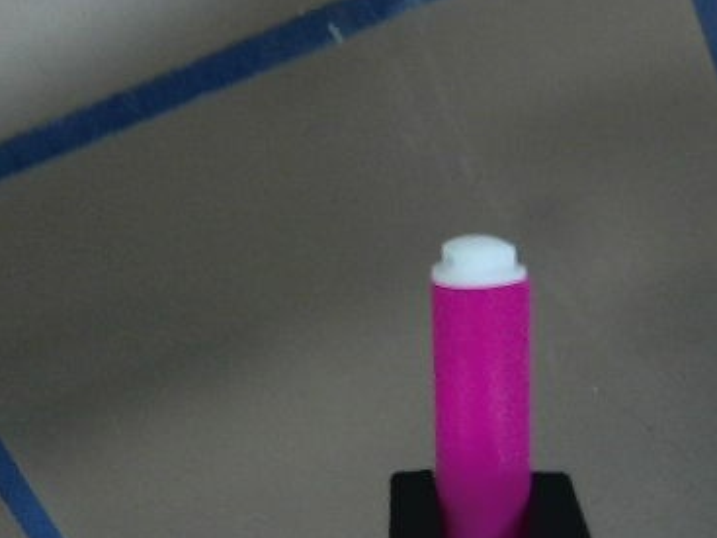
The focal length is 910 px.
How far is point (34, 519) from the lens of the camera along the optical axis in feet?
0.968

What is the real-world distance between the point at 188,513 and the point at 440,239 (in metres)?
0.119

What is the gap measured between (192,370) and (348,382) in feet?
0.150

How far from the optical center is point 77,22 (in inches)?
9.27

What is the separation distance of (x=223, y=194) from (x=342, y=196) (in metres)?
0.033

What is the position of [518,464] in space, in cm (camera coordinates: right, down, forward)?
(2.6, 3.1, 14.8)

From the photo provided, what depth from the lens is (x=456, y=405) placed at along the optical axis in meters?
0.148

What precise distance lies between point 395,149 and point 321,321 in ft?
0.181

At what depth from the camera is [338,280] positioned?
256 millimetres

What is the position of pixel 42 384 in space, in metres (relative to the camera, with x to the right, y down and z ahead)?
(-0.093, 0.034, 0.277)

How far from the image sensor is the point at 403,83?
0.767 feet

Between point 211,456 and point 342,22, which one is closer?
point 342,22

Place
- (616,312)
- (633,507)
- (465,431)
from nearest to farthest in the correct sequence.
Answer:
(465,431) → (616,312) → (633,507)

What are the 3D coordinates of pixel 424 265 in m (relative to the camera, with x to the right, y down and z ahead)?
(0.019, -0.001, 0.253)

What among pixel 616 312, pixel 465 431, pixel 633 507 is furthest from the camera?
pixel 633 507

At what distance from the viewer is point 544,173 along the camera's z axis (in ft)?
0.786

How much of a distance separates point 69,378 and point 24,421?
0.021 metres

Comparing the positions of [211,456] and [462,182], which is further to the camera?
[211,456]

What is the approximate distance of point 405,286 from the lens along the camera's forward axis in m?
0.255

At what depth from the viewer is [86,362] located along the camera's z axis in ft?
0.895

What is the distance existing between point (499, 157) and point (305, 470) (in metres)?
0.113

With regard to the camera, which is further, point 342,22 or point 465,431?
point 342,22

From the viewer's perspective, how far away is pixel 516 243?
248mm
